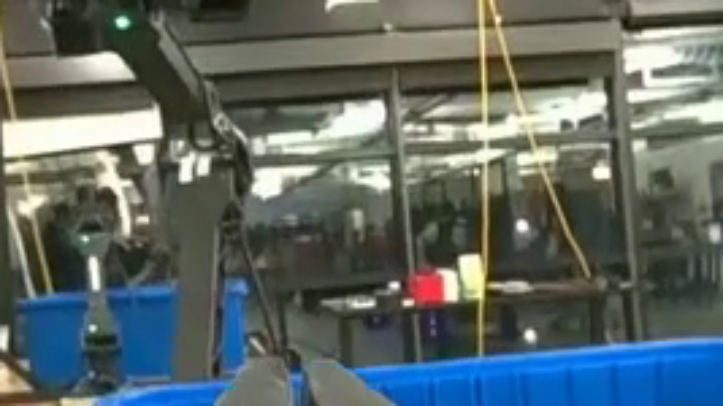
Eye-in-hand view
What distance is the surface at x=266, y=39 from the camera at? Depth: 529.4 cm.
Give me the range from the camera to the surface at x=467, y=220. About 518.8 cm.
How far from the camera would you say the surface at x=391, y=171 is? The camera is 520.3 cm from the surface at x=391, y=171.
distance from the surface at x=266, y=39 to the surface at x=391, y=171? Estimated: 108.6 cm.
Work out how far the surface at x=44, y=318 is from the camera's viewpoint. Approximately 205.0 cm.
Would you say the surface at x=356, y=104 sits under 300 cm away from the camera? no
